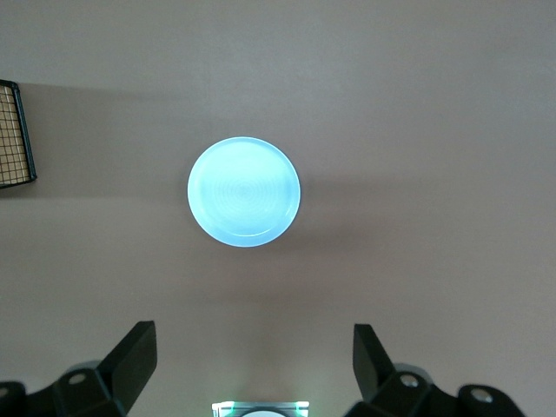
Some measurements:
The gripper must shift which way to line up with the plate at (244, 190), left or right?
Left.
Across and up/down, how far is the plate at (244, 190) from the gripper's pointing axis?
Left: 0.046 m and up: 0.045 m.
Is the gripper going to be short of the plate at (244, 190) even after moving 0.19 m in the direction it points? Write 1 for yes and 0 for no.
1
